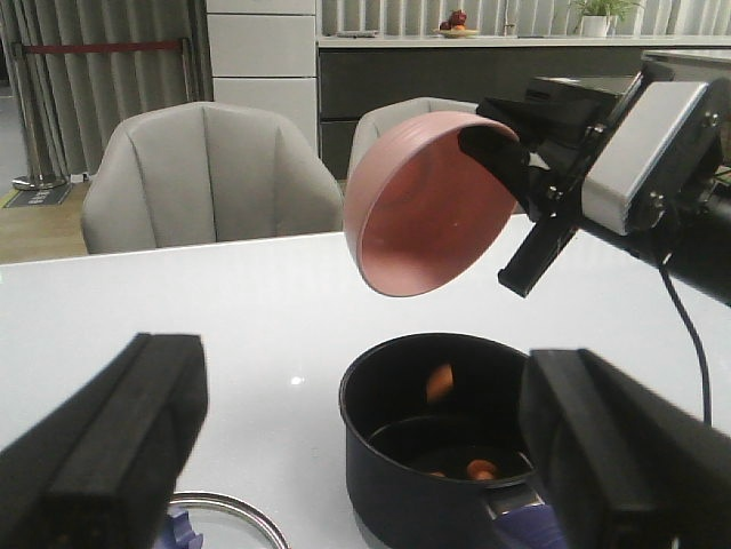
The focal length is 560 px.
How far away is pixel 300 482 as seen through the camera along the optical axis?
45.6 centimetres

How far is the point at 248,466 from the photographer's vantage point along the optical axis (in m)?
0.471

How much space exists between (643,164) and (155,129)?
1026 mm

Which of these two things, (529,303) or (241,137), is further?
(241,137)

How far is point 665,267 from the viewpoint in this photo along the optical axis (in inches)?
12.04

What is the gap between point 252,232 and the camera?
1.181 metres

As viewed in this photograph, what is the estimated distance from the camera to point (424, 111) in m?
1.284

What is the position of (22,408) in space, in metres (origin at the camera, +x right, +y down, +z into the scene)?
(-0.325, 0.151, 0.533)

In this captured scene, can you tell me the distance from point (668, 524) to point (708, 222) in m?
0.259

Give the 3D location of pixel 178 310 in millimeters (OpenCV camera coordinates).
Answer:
(-236, 77, 706)

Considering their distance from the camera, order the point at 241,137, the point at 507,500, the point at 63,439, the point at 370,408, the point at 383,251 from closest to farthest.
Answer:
the point at 63,439, the point at 507,500, the point at 383,251, the point at 370,408, the point at 241,137

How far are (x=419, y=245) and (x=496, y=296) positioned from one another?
37.1cm

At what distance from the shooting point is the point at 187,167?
44.59 inches

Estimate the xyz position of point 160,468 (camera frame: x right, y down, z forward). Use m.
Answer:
(-0.031, 0.033, 0.085)

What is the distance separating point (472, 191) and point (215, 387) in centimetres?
33.7

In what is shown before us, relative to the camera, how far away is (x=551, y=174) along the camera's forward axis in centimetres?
32.7

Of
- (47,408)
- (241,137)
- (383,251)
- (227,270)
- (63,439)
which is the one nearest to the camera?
(63,439)

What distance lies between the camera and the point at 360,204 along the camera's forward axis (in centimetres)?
33.1

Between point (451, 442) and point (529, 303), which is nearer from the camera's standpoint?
point (451, 442)

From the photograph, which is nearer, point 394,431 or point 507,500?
point 507,500

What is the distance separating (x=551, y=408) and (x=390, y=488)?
0.307 meters

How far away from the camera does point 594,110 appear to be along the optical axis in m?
0.328

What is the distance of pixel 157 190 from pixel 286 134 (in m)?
0.280
